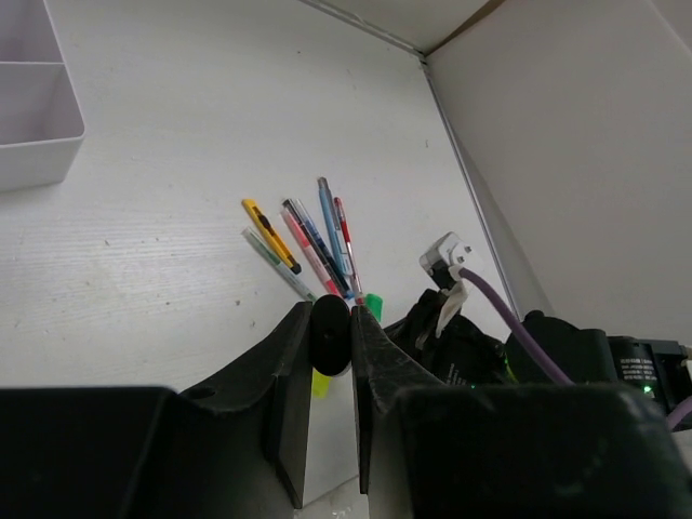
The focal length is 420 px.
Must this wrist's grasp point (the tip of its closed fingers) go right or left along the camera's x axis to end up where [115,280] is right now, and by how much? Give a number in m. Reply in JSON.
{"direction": "left", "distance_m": 0.195}

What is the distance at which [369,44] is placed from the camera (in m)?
0.801

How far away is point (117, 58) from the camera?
0.433 m

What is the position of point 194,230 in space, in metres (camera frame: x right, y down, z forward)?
(-0.157, -0.035, 0.427)

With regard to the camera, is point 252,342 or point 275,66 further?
point 275,66

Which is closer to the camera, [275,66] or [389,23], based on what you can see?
[275,66]

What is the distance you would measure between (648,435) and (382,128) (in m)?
0.741

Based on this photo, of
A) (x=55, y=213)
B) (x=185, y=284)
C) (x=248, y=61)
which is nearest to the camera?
(x=55, y=213)

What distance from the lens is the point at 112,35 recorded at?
439 millimetres

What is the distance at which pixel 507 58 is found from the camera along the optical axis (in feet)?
2.923

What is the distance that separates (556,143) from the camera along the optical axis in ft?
2.735

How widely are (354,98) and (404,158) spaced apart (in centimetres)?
13.4

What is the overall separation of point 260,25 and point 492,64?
0.545 m

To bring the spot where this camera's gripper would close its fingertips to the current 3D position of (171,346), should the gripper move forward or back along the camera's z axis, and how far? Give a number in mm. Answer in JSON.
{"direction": "forward", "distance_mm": 225}

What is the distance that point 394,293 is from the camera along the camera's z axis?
600mm

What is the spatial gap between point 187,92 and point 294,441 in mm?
485

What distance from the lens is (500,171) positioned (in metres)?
0.909

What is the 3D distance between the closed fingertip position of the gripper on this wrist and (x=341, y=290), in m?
0.372

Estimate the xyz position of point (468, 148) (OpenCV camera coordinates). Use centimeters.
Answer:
(27.0, -26.4, 95.3)

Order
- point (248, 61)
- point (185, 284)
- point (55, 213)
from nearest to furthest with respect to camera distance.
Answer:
point (55, 213) < point (185, 284) < point (248, 61)

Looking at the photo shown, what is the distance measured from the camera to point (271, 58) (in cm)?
59.7

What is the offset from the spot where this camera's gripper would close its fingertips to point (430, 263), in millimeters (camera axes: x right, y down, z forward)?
(73, -18, 201)

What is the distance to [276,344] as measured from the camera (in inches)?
4.08

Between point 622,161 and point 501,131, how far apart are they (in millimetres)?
243

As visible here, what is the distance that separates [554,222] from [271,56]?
2.007 feet

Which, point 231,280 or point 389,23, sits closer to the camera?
point 231,280

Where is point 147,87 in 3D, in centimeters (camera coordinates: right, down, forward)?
(-21.5, -19.0, 44.6)
